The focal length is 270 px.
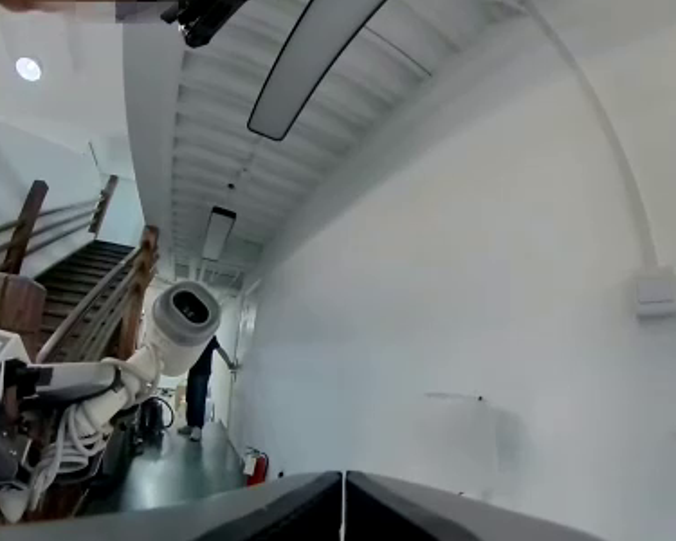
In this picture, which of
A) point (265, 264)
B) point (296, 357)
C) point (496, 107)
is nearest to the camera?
point (496, 107)

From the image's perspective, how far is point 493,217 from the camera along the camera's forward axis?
0.780m

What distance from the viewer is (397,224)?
1.218 metres

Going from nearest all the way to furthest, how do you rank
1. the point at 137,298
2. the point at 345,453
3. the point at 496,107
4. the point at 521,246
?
the point at 521,246 → the point at 496,107 → the point at 345,453 → the point at 137,298

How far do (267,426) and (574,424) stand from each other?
2213 mm

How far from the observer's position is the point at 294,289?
223.6 cm

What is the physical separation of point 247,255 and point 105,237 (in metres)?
3.702

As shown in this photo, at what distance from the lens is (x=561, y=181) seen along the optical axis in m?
0.611

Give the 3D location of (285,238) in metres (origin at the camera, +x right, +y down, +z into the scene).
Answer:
(-0.560, -0.347, 2.993)

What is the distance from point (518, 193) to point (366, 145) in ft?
4.145

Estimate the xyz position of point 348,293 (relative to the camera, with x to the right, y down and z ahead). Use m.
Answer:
(0.056, 0.115, 1.420)

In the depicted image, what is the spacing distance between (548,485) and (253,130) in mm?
1807

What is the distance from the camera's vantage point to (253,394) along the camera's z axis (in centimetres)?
265.0

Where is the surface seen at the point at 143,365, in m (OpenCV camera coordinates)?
(-0.195, 0.083, 0.228)

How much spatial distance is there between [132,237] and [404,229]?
248.47 inches

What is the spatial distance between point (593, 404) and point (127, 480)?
3148 mm

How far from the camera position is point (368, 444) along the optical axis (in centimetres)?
92.0

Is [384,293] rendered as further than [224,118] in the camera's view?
No

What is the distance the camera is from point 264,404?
87.45 inches

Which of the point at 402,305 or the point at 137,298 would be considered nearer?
the point at 402,305

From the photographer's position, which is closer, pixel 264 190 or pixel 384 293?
pixel 384 293

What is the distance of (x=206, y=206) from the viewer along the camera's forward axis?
3012mm

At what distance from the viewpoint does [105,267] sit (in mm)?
4197
